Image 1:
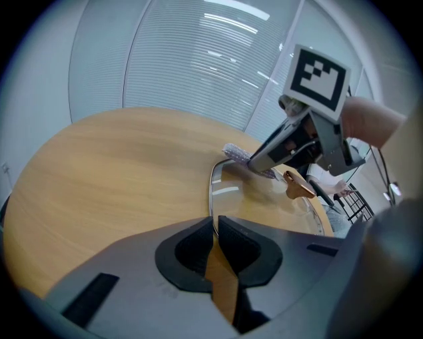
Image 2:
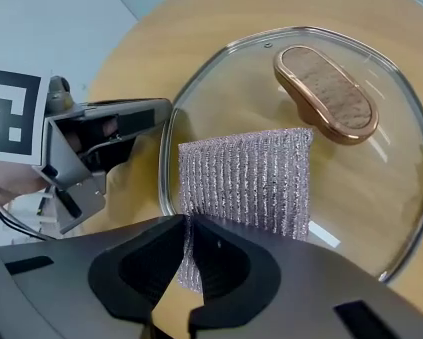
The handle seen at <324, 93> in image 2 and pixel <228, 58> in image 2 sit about 160 millimetres from each other.
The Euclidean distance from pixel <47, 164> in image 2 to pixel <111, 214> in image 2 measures 139 millimetres.
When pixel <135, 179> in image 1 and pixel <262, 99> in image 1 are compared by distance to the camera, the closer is pixel <135, 179> in image 1.
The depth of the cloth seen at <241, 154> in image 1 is 182 millimetres.
